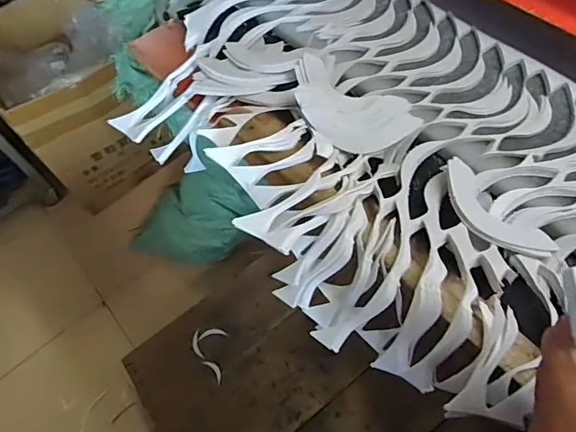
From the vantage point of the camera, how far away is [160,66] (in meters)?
0.862

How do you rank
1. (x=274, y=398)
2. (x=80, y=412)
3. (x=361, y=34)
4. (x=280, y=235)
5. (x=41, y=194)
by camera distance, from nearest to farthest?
(x=280, y=235) → (x=361, y=34) → (x=274, y=398) → (x=80, y=412) → (x=41, y=194)

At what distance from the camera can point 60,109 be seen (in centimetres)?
157.0

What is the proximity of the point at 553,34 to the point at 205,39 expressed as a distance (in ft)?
1.896

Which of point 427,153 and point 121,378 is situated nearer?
point 427,153

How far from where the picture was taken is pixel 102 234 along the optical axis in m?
1.903

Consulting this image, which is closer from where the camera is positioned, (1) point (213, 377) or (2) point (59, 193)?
(1) point (213, 377)

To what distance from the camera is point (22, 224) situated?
194.1 centimetres

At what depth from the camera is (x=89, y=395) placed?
1576 millimetres

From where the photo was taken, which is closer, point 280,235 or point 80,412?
point 280,235

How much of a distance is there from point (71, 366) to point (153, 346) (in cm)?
33.4

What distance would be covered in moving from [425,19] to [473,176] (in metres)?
0.329

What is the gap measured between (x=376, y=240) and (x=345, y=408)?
0.919m

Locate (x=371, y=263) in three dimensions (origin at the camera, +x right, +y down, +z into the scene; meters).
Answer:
(0.102, 0.057, 0.551)

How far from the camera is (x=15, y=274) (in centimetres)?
188.7

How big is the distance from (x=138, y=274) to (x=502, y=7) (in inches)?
61.42

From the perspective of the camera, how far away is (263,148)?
64.0cm

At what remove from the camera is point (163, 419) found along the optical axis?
4.602 feet

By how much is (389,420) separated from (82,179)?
1.382m

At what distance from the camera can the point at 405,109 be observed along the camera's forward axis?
26.43 inches

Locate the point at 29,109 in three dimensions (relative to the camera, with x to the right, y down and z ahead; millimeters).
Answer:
(-831, -347, 1520)

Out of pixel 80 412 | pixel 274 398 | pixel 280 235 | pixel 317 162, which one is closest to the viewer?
pixel 280 235

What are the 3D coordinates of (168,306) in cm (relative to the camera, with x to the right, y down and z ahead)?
(-44.0, 33.3, 175.4)
